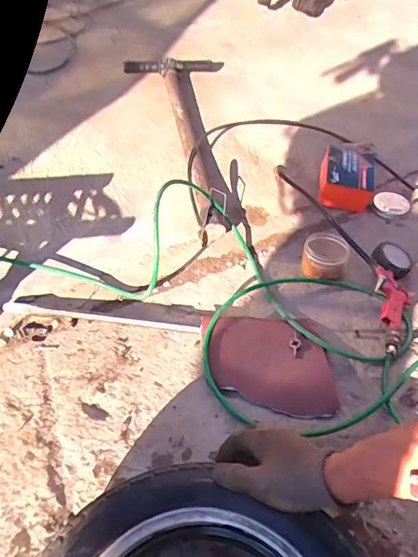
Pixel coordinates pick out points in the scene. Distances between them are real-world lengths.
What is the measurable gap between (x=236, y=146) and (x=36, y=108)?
49.9 cm

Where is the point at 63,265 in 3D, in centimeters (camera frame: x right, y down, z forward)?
(-27.6, -2.5, 83.5)

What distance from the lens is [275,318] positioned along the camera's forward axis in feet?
2.519

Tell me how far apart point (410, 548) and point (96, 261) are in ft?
2.198

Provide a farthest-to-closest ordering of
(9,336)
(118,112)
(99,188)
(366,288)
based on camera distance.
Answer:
(118,112), (99,188), (366,288), (9,336)

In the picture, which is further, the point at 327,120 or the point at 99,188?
the point at 327,120

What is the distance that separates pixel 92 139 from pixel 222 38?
24.23 inches

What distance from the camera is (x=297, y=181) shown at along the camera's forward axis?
101.1cm

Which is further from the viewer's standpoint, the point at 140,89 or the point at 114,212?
the point at 140,89

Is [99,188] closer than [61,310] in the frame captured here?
No

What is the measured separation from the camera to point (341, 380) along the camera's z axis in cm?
67.9

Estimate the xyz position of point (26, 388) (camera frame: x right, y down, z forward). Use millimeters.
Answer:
(-278, 168, 672)

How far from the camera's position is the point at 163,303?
0.810 metres

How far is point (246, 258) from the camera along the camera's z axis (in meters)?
0.883

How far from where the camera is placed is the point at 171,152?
1.011 meters

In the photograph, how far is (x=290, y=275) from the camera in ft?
2.834

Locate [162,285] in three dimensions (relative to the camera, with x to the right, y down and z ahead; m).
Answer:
(-0.088, 0.013, 0.840)

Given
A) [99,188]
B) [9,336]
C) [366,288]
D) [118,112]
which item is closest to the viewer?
[9,336]

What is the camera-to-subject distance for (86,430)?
61.9cm

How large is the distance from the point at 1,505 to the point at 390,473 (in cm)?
46.0

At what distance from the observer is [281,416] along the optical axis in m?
0.633

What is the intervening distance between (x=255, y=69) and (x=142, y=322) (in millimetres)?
883

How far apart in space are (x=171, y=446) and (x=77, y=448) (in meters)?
0.127
